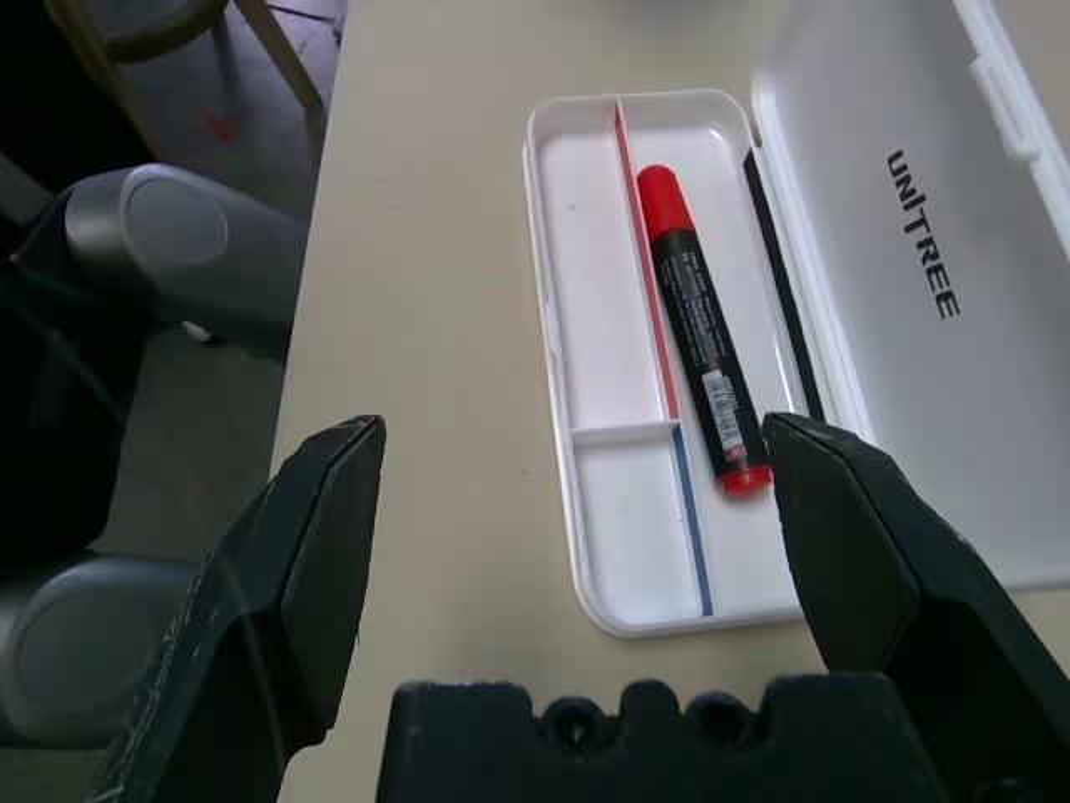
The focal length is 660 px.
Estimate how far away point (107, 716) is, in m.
0.31
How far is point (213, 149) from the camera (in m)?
1.23
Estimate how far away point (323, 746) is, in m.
0.19
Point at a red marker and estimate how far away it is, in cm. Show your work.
Location: (701, 358)
Edge pixels: (675, 339), (724, 324)
Apparent size = sqrt((724 - 675)^2 + (339 - 324)^2) = 51 px
Real size ≈ 1.7 cm
Depth = focal length * real size / apparent size = 660 * 1.7 / 51 = 22.0 cm
